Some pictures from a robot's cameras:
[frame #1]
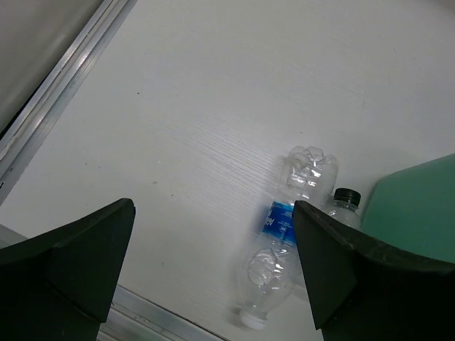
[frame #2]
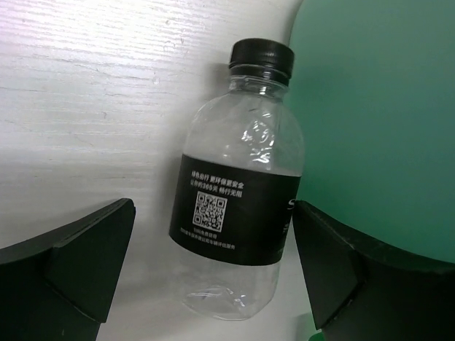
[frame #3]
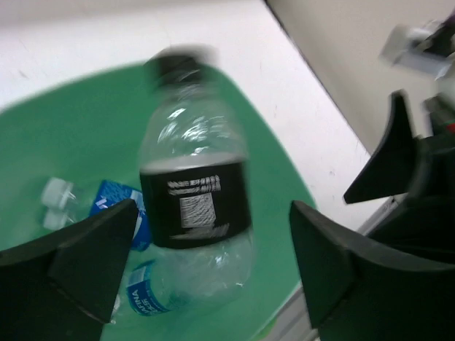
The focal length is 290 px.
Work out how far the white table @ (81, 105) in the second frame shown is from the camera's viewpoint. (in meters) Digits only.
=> 0.137
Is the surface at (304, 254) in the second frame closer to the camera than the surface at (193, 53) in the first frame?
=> Yes
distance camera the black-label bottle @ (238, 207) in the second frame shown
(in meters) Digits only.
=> 0.120
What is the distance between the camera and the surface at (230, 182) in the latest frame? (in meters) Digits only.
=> 0.152
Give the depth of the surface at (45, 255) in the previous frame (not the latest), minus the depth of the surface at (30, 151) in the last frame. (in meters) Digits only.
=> -0.123
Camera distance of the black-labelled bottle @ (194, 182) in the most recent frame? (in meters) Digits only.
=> 0.143
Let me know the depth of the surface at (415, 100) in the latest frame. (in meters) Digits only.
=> 0.641
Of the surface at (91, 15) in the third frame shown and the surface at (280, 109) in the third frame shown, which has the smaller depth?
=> surface at (91, 15) in the third frame shown
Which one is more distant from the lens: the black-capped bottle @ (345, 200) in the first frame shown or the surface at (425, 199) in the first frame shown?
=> black-capped bottle @ (345, 200) in the first frame shown
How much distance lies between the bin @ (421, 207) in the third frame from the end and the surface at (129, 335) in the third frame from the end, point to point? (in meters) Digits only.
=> 0.364
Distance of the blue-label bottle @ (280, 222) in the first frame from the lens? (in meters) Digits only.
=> 0.336
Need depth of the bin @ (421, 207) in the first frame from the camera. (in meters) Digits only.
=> 0.290
